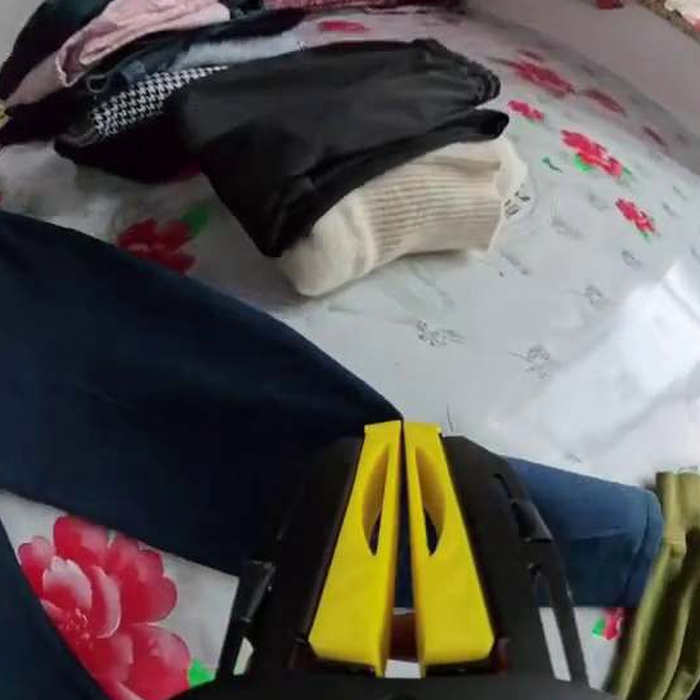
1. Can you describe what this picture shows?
A black and yellow gripper is over dark blue jeans or trousers on a white surface with red flowers, with folded clothes and an olive garment nearby.
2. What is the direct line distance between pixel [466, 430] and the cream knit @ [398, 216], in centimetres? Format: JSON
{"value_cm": 18.3}
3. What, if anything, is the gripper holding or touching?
The gripper's tips are closed together over the dark blue garment, but it's not clear whether they are gripping it.
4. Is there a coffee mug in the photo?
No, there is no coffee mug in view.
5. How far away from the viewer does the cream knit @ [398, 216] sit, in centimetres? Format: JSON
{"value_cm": 29.3}
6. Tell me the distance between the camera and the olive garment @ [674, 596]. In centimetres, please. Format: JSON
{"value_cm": 18.4}
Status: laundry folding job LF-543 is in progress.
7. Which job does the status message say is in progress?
Job LF-543
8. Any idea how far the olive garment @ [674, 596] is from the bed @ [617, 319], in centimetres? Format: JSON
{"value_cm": 29.3}
